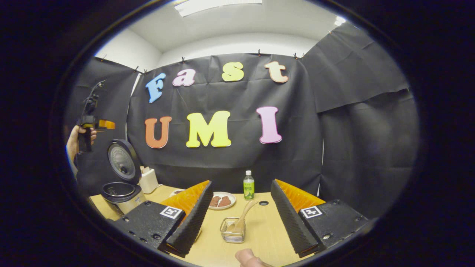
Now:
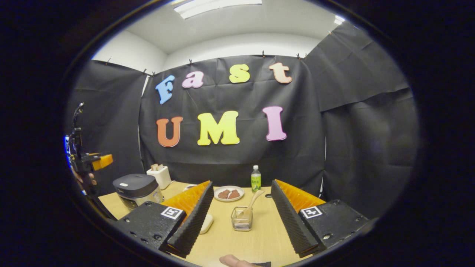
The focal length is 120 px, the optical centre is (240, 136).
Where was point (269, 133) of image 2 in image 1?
[263, 135]
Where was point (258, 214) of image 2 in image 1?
[251, 225]
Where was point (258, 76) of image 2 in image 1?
[252, 74]
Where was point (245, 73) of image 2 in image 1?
[239, 71]
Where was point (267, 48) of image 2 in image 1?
[264, 47]
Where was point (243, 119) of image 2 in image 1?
[236, 119]
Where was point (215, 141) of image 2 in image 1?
[205, 143]
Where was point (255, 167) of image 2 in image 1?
[248, 172]
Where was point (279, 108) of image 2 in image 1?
[275, 108]
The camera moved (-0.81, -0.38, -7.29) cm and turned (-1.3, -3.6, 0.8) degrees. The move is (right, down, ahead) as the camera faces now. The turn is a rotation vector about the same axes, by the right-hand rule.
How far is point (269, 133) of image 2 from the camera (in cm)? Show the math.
Same point in image 1: (263, 135)
Lens distortion: small
Without the rotation = (263, 135) rotated by (1.3, 3.6, -0.8) degrees = (271, 132)
Shift in x = 271 − 269 = 2 px, too small to triangulate
Depth by eye ≈ 94.4 cm
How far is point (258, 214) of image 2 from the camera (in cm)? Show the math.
Same point in image 1: (251, 225)
Lens distortion: too large to triangulate
Depth by eye ≈ 44.8 cm
